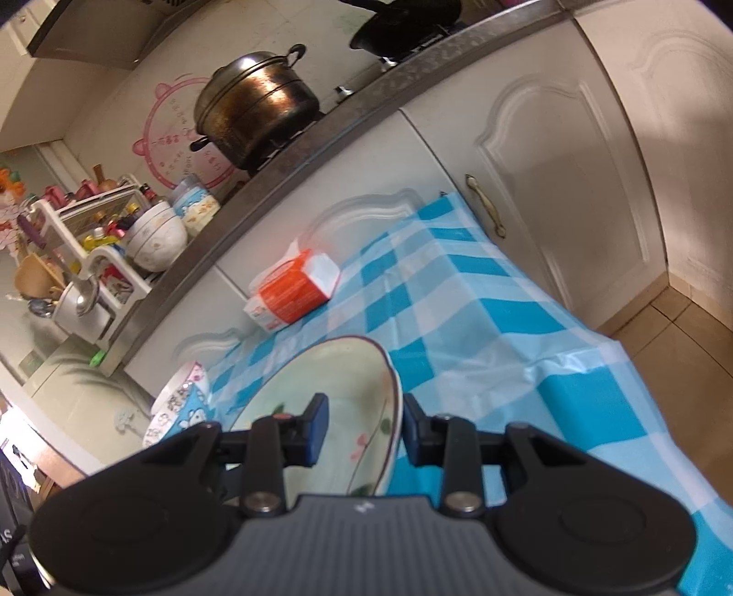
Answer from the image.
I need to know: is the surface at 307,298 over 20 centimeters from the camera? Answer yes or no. yes
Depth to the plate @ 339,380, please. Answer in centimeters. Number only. 18.1
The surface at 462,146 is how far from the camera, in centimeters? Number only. 47.6
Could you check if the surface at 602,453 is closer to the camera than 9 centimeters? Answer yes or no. no
